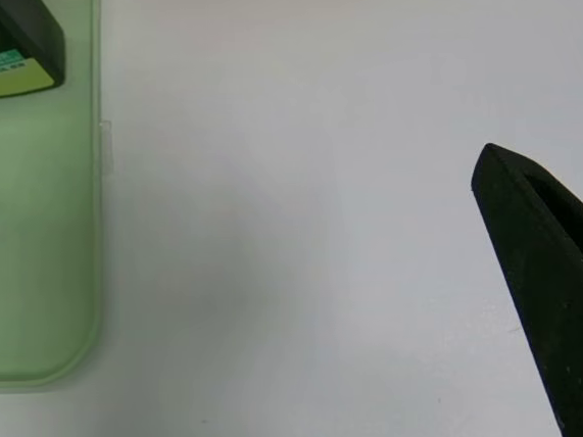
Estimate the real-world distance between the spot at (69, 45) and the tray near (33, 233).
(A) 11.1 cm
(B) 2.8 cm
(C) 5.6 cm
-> A
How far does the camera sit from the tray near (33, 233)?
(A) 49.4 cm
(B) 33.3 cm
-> B
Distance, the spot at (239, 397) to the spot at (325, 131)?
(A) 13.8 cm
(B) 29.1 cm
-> A
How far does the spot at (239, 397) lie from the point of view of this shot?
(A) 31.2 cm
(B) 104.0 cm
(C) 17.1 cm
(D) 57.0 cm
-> A
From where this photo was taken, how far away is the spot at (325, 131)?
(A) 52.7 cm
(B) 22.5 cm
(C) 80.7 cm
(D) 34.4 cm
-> D
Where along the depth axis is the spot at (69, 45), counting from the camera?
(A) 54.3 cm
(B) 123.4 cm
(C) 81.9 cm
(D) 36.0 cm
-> D
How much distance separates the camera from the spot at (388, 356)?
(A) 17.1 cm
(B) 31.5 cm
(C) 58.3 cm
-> B
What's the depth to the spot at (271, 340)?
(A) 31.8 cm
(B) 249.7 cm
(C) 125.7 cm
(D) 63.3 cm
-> A
